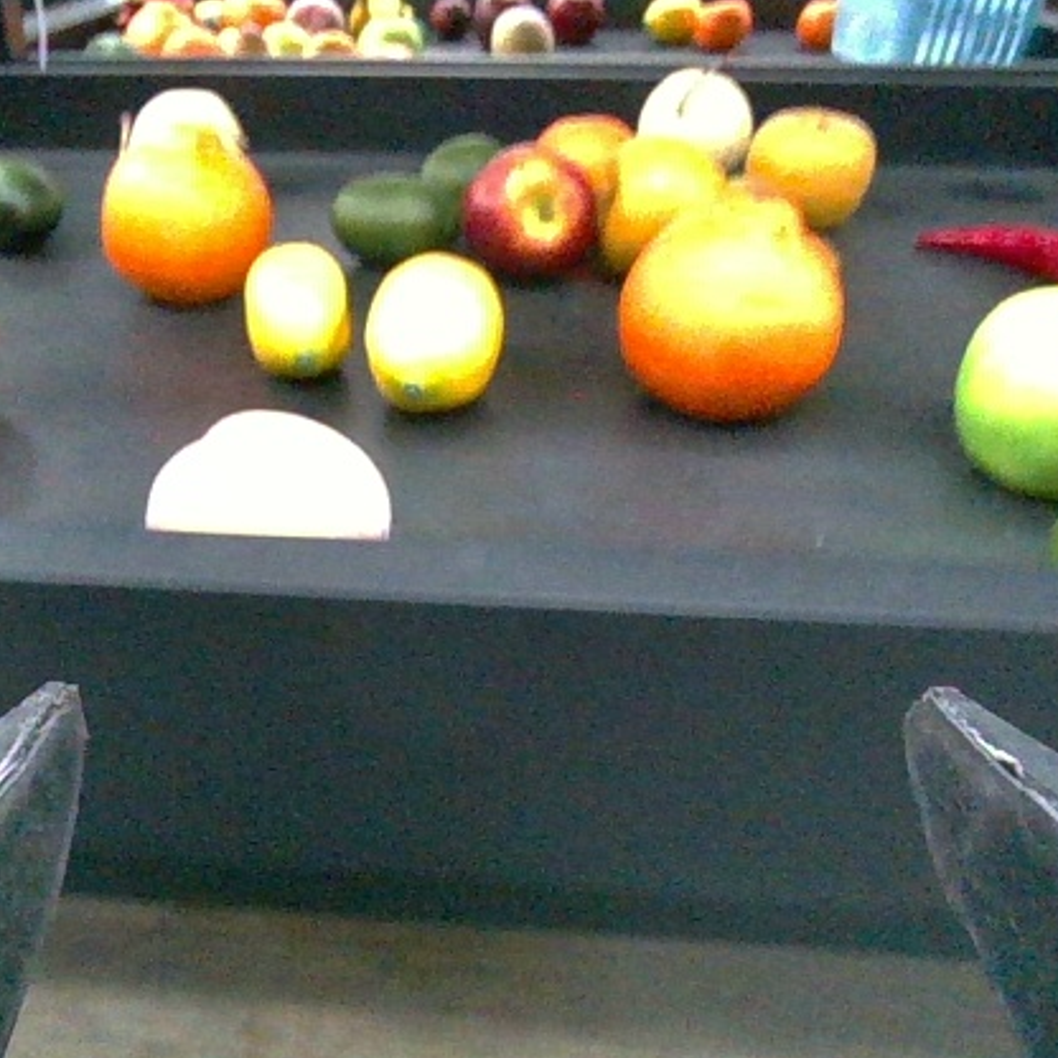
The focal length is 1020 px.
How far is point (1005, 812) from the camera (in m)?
0.09
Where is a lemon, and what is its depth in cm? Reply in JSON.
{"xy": [436, 326], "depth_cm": 46.0}
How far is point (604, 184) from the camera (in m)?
0.62
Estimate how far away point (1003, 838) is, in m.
0.09
